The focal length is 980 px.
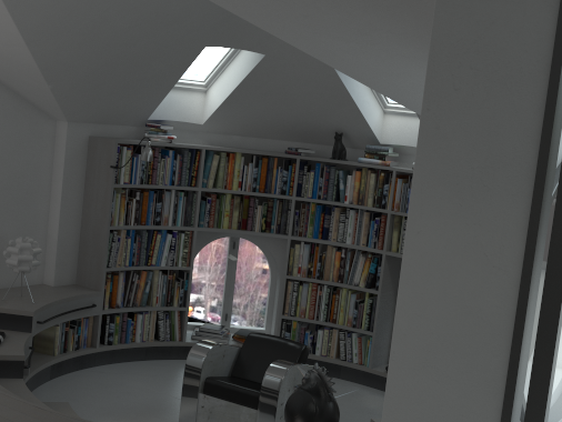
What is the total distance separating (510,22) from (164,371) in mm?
5779

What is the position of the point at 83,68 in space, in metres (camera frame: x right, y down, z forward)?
(-1.54, -1.12, 7.61)

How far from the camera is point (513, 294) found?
3.97 meters

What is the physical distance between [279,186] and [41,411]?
4.46 meters

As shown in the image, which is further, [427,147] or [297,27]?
[297,27]

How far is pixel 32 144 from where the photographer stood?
27.6 ft

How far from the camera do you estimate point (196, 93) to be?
928cm

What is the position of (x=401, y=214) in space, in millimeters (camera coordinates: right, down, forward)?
(1086, 35, 9005)

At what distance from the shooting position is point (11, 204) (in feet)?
27.3

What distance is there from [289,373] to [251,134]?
3.16 meters

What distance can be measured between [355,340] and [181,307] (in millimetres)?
1677

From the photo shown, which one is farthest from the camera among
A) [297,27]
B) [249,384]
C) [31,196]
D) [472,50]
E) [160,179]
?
[160,179]

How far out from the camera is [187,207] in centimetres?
926

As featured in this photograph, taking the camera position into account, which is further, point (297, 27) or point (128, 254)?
point (128, 254)

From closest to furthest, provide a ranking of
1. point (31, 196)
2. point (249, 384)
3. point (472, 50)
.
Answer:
point (472, 50), point (249, 384), point (31, 196)

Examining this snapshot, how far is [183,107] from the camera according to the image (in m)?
9.24

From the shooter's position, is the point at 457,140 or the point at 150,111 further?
the point at 150,111

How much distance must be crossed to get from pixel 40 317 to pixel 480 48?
16.3ft

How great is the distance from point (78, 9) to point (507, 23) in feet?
11.8

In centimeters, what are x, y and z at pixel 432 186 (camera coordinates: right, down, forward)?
(63, -10, 415)

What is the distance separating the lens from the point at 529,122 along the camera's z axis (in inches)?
154

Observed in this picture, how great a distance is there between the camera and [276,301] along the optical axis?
9.91 meters

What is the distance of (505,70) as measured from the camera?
397 centimetres
